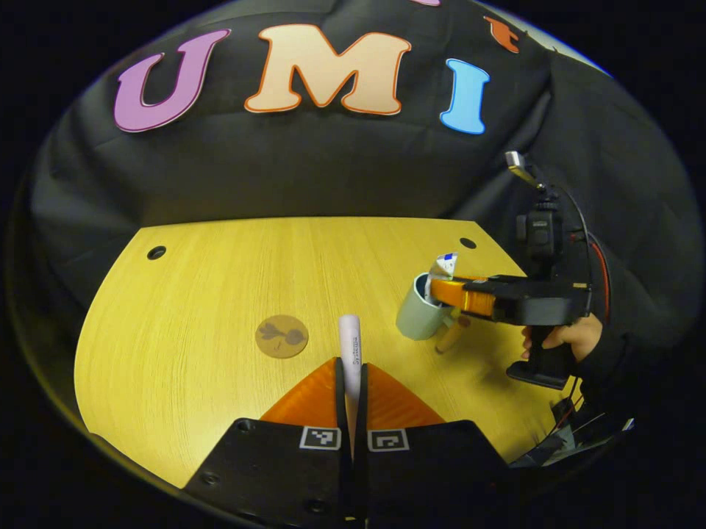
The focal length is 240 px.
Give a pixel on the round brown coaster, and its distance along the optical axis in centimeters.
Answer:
(282,336), 32.2 centimeters

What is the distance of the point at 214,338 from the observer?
0.979 feet

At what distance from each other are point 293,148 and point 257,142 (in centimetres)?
8.5

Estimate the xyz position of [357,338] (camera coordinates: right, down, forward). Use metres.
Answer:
(0.002, 0.052, 0.140)

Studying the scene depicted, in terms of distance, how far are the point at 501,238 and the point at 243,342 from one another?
0.846m

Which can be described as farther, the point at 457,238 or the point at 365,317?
the point at 457,238

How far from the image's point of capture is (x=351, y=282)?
43.7cm

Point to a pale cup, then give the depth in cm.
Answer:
(415, 314), 31.4 cm

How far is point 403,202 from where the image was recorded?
67.1cm

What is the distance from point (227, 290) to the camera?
1.248 feet

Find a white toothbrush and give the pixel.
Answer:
(349, 334)

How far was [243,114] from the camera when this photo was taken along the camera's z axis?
1.147 feet

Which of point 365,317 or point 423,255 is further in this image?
point 423,255

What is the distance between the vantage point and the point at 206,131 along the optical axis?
34.3 centimetres

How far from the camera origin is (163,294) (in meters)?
0.338

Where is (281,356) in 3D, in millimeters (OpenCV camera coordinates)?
(-101, 146, 296)

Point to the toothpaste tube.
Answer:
(442,266)

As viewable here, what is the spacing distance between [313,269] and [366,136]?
0.375 meters

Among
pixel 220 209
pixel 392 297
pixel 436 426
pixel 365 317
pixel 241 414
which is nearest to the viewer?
pixel 436 426

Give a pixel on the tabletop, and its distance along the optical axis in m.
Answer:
(201,279), 0.388 m

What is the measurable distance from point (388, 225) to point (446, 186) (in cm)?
25.3

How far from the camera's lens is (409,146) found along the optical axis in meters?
0.531
